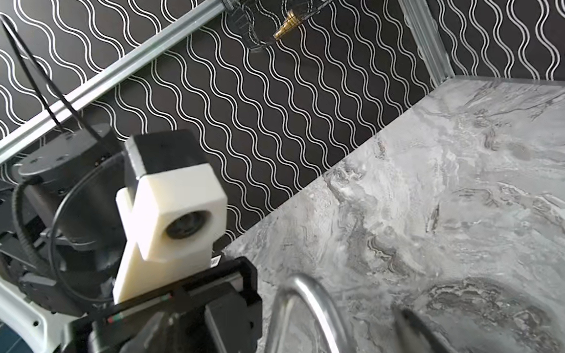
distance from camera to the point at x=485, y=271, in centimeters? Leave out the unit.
35.4

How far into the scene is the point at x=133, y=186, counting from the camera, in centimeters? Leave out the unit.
13.5

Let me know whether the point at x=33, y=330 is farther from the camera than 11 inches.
yes

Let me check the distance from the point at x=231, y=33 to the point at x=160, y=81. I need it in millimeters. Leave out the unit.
168

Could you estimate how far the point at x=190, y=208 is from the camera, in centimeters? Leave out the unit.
12.9

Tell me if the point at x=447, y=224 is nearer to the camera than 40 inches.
yes

